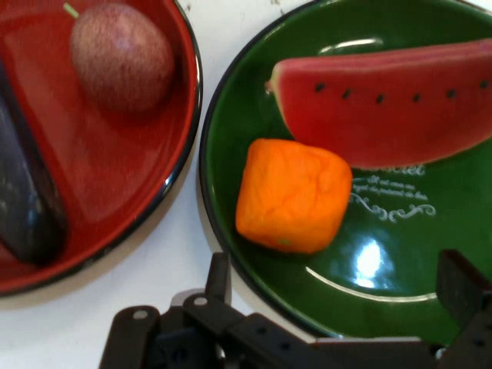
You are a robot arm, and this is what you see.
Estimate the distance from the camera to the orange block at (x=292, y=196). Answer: 233 mm
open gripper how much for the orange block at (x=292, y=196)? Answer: 57 mm
